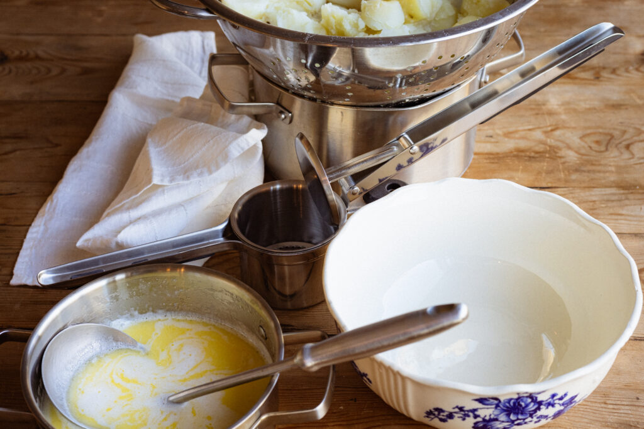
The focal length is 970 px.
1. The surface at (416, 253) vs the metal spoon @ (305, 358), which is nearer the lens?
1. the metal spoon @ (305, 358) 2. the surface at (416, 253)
1
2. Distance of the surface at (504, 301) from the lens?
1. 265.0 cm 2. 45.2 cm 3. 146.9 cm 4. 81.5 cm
4
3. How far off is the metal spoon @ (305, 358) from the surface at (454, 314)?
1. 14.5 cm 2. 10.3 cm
2
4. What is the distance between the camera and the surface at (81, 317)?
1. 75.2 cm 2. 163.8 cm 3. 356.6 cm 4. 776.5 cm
1
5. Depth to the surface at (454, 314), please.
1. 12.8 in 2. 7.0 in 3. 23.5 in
3
